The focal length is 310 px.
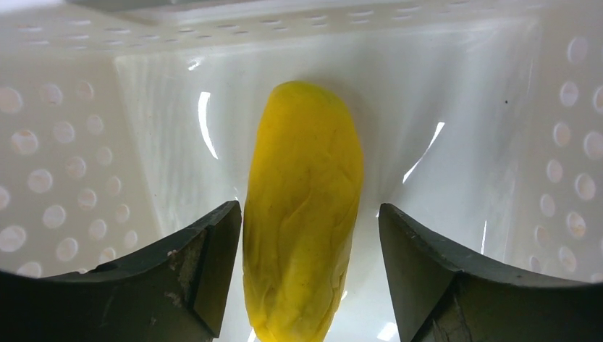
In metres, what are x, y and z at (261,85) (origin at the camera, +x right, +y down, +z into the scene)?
(-0.018, -0.040, 0.145)

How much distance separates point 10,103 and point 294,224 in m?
0.106

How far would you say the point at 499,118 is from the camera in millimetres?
135

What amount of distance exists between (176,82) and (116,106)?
0.106 feet

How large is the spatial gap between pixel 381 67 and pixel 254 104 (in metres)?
0.060

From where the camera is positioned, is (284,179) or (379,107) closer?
(284,179)

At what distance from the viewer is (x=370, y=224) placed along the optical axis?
0.163 metres

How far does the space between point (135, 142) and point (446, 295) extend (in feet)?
0.515

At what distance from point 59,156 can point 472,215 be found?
0.606ft

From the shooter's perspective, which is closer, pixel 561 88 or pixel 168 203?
pixel 561 88

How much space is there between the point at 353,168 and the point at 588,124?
7.9cm

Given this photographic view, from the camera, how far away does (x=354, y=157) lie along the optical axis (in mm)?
127

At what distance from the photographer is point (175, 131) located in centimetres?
15.9

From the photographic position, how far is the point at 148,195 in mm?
173

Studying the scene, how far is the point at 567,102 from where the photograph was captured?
0.108m

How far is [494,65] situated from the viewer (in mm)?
129

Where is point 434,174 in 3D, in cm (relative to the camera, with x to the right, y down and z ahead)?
(6.4, 0.2, 14.9)

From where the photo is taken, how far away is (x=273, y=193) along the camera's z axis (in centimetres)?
12.0

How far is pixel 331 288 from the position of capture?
0.125 m

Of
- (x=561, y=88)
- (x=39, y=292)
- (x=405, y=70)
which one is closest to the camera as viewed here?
(x=39, y=292)

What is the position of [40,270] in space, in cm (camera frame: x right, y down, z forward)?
(-9.7, 3.7, 11.7)

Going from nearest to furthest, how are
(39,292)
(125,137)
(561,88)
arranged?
1. (39,292)
2. (561,88)
3. (125,137)
